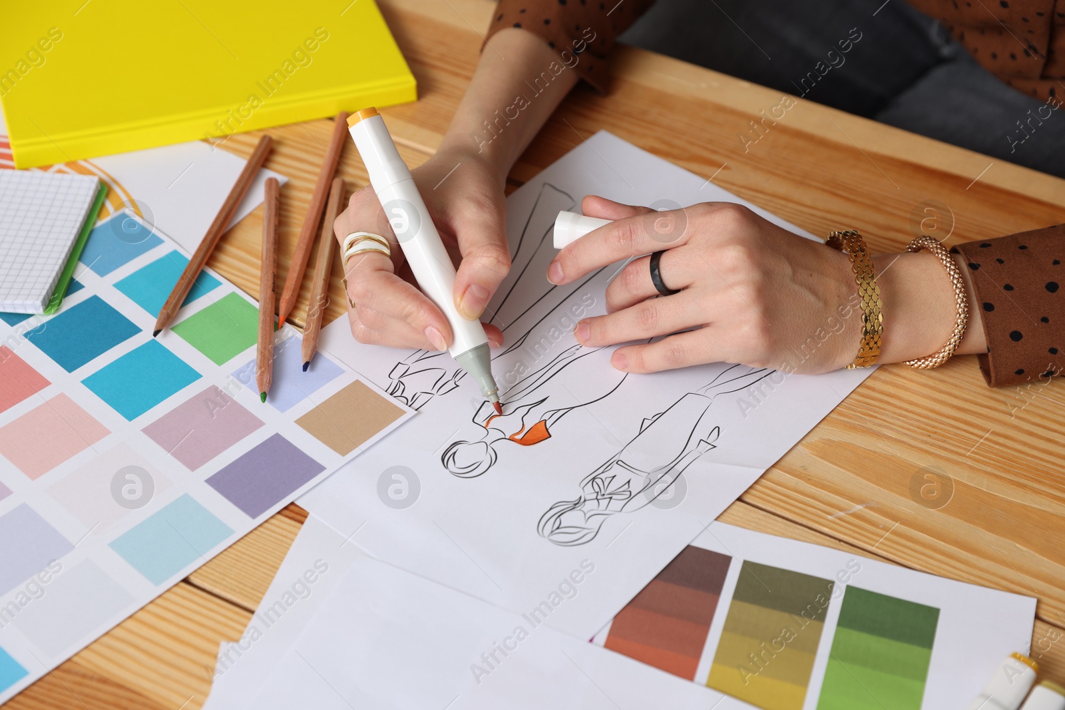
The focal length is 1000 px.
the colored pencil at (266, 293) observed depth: 18.6 inches.
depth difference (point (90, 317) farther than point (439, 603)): 3.4 inches.
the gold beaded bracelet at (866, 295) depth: 17.7 inches.
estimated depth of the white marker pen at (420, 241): 17.3 inches.
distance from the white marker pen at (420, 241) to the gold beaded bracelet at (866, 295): 7.9 inches.
